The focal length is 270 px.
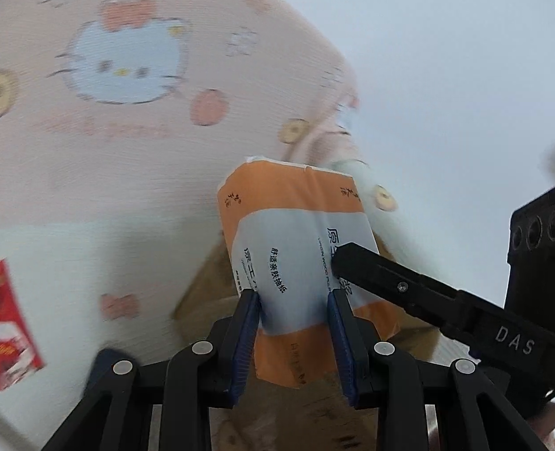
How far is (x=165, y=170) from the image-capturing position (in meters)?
0.412

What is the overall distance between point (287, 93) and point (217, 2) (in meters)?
0.248

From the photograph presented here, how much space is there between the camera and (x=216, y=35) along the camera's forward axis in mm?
332

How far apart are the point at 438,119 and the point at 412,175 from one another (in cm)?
14.3

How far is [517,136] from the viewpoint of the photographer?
1.211ft

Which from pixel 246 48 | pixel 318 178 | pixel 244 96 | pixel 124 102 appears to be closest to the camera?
pixel 318 178

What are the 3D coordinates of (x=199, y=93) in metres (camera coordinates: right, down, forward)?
(-0.127, -0.208, 0.384)

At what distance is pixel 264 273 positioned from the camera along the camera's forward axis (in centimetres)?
11.4

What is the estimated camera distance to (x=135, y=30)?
0.812 feet

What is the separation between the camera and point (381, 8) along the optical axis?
49.1cm

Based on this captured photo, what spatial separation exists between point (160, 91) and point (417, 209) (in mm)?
532

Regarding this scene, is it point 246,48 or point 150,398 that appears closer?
point 150,398

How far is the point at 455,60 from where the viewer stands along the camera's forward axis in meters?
0.426

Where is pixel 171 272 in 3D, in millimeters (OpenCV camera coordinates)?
(-153, 66, 367)

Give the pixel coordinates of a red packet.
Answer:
(4, 331)

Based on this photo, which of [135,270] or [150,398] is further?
[135,270]

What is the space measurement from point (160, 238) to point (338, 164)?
0.347m

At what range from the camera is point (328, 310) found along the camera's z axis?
0.366 feet
